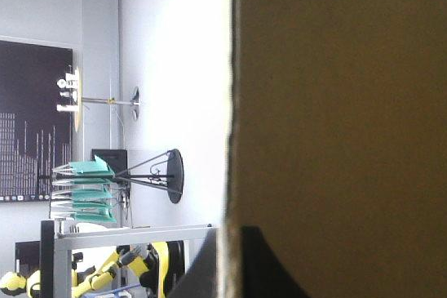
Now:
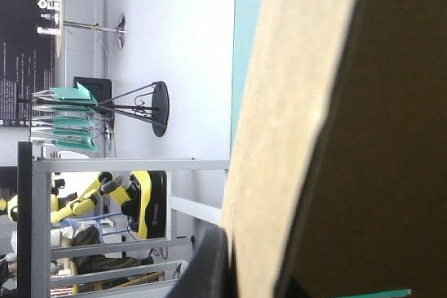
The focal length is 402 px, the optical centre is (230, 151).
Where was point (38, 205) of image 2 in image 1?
[59, 284]
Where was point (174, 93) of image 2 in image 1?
[188, 159]
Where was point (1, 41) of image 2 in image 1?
[22, 120]
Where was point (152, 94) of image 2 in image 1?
[167, 162]
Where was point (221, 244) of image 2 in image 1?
on the gripper
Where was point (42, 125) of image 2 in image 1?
[62, 199]
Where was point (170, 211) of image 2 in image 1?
hidden
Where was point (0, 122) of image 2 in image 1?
[20, 197]
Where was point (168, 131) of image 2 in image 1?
[184, 197]
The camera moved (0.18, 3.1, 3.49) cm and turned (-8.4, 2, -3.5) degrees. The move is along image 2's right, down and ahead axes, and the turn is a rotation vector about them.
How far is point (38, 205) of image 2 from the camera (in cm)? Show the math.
Same point in image 1: (59, 284)
Lens distortion: small
Corrected for the turn = (59, 284) rotated by (8.4, -2, 3.5) degrees = (43, 212)
Disparity in y = 212 - 205 = 7 px, too small to triangulate
Depth ~ 151.6 cm
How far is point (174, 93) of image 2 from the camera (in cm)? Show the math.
Same point in image 1: (188, 159)
Lens distortion: small
Corrected for the turn = (188, 159) rotated by (8.4, -2, 3.5) degrees = (175, 97)
Disparity in y = 97 - 93 = 4 px, too small to triangulate
Depth ~ 326.4 cm
